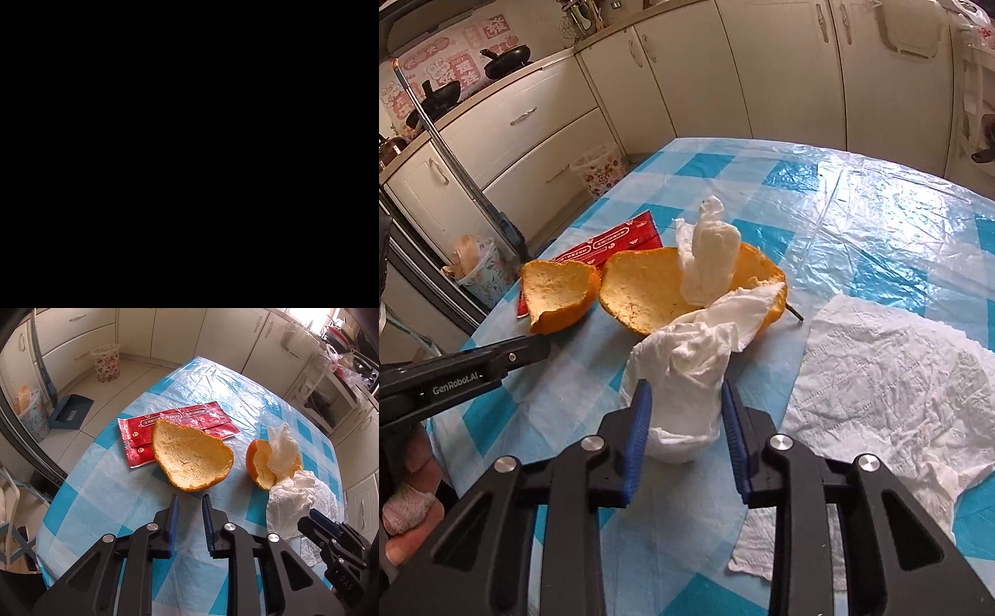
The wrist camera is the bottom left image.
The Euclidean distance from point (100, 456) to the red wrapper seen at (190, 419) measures 4.8 in.
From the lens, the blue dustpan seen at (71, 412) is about 25.0 in away.
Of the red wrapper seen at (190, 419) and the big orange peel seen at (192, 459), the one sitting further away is the red wrapper.
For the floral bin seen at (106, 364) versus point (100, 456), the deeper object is the floral bin seen at (106, 364).
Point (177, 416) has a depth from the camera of 7.4 in.
